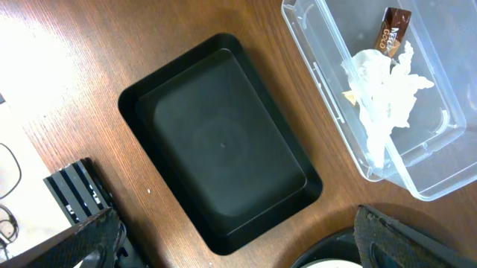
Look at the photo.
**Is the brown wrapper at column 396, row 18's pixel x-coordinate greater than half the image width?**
yes

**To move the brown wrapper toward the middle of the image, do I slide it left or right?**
left

